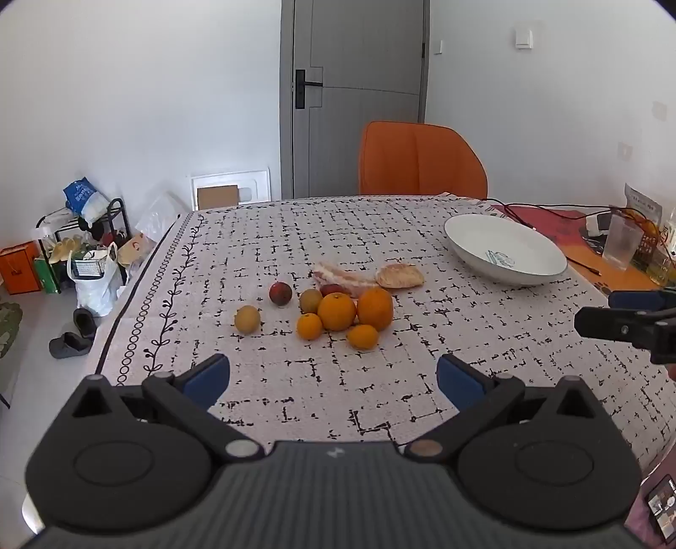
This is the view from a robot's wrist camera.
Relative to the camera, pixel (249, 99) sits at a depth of one hundred fifty centimetres.
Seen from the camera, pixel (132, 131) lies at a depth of one hundred forty centimetres.
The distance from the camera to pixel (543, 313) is thirty-four centimetres.
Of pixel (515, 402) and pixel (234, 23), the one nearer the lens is pixel (515, 402).
